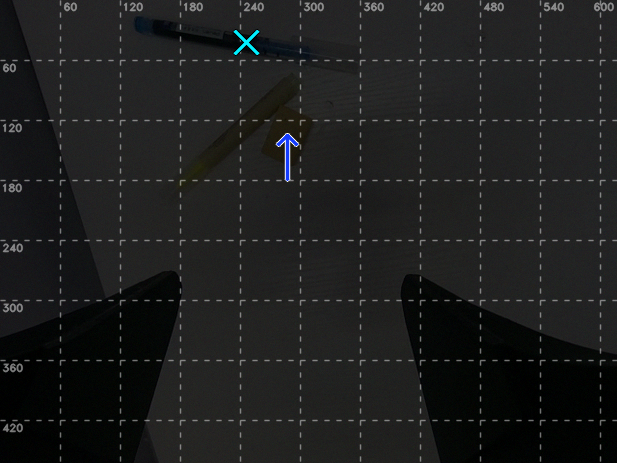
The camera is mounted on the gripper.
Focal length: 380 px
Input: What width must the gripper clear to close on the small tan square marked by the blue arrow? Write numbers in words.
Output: Two centimetres
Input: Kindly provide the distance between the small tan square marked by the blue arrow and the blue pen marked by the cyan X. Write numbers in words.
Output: Six centimetres
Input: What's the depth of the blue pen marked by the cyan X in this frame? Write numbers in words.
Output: Twenty-three centimetres
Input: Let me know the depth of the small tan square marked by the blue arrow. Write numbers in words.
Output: Twenty-three centimetres
